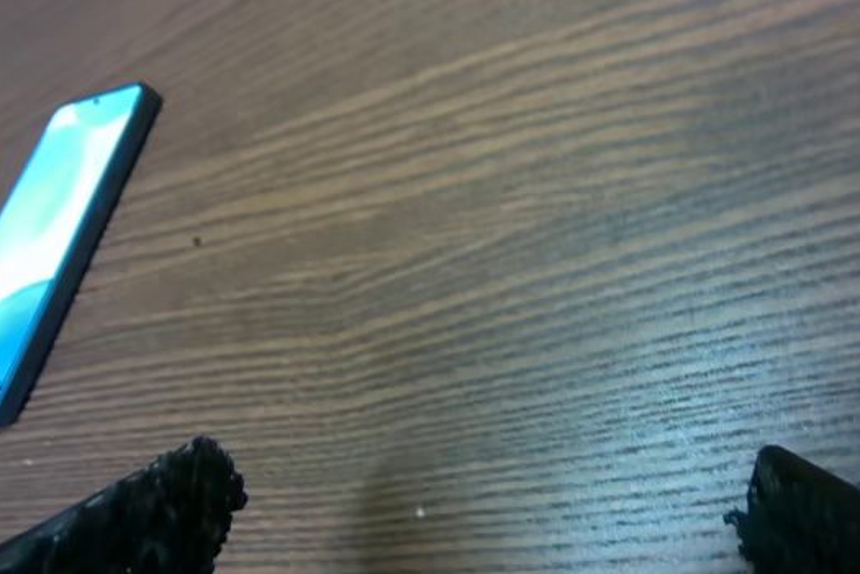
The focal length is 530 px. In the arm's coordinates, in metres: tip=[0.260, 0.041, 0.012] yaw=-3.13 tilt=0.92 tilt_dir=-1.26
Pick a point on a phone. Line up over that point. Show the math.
Phone: at (38, 245)
Spot straight below the gripper: (535, 480)
Gap right in the picture ≈ -0.219 m
Gap up in the picture ≈ 0.098 m
Picture right, in the arm's axes = (cos(yaw), sin(yaw)) = (cos(-3.13), sin(-3.13)) = (-1.000, -0.012)
Picture up, in the arm's axes = (-sin(yaw), cos(yaw)) = (0.012, -1.000)
Move = gap right · picture right + gap up · picture up = -0.219 · (-1.000, -0.012) + 0.098 · (0.012, -1.000) = (0.220, -0.095) m
New position = tip + move = (0.260, 0.041) + (0.220, -0.095) = (0.480, -0.054) m
Distance to move = √(0.220² + (-0.095)²) = 0.240 m
Lined up to begin with (within 0.02 m)? 0.240 ≥ 0.02, so no
